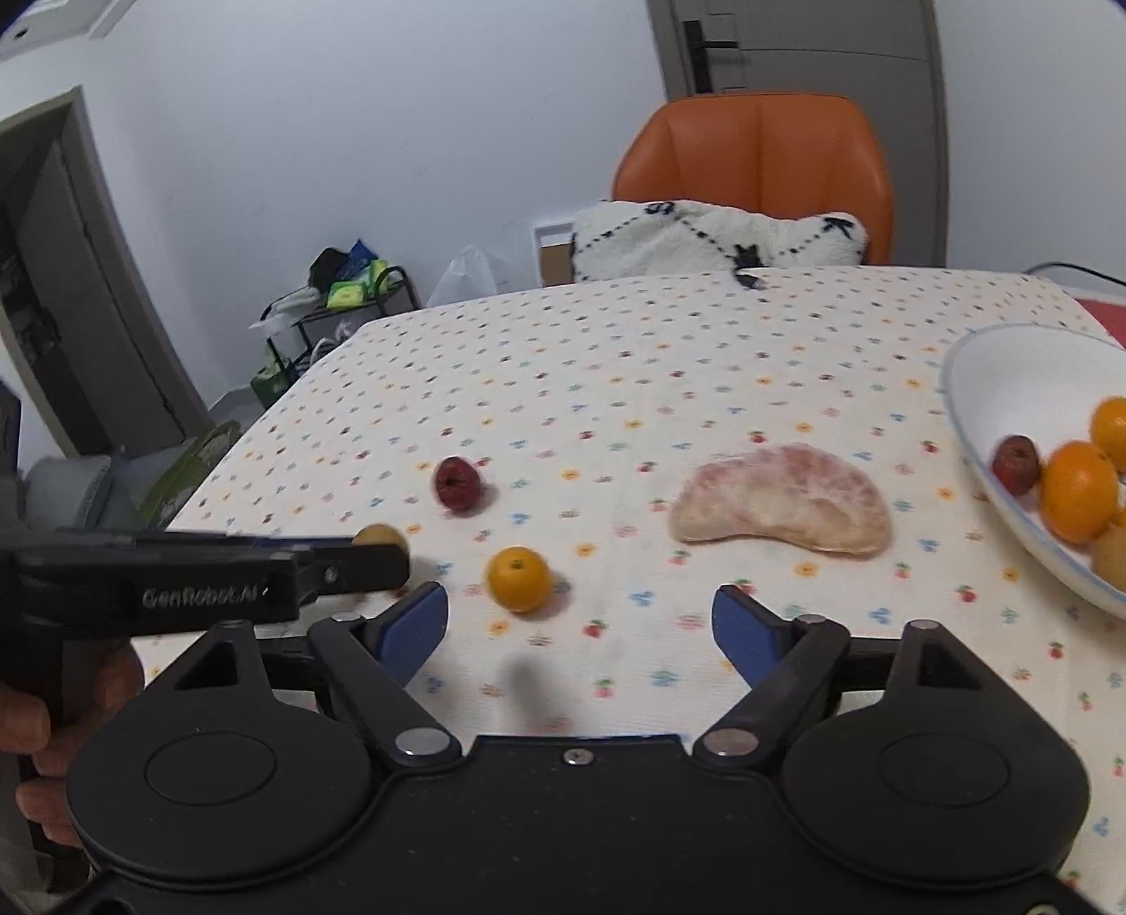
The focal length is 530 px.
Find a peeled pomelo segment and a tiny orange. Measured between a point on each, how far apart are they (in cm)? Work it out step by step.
Peeled pomelo segment: pixel (795, 493), depth ≈ 19.5 cm
Tiny orange: pixel (518, 576), depth ≈ 18.7 cm
Offset across the image ≈ 11.1 cm
Depth offset = 19.5 - 18.7 = 0.8 cm
Total distance = √(offset across the image² + depth offset²) = √(11.1² + 0.8²) = 11.1 cm
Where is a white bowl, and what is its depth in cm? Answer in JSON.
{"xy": [1014, 388], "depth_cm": 20.7}
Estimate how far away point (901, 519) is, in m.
0.189
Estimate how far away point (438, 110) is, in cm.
138.1
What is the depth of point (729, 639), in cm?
12.1
